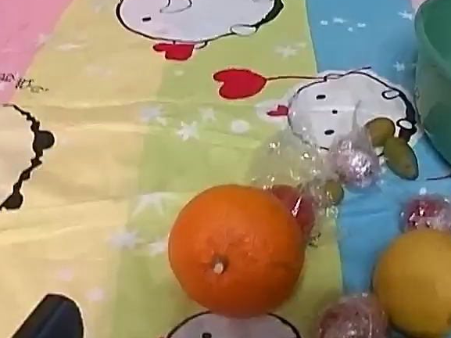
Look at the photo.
1. From the camera's view, which side of the orange at pixel (237, 249) faces away from the small wrapped red fruit at pixel (354, 328), left or right, so a sideways reach there won't hit the small wrapped red fruit at pixel (354, 328)?
A) left
B) right
A)
2. Starting from the middle of the photo, should the arm slide right or left to avoid the lemon?
A) right
B) left
B)
3. Suppose the image is mirrored across its horizontal midline. Is the striped cartoon cloth at pixel (147, 89) then left or right of centre?
A) left
B) right
A)
4. Keeping the orange at pixel (237, 249) visible while masking the lemon, from which side of the image should a card slide in: right or left?
A) right
B) left
A)
5. If the photo were rotated 90 degrees clockwise, which would be further right: the orange at pixel (237, 249) or the small wrapped red fruit at pixel (354, 328)?
A) the small wrapped red fruit
B) the orange
B)
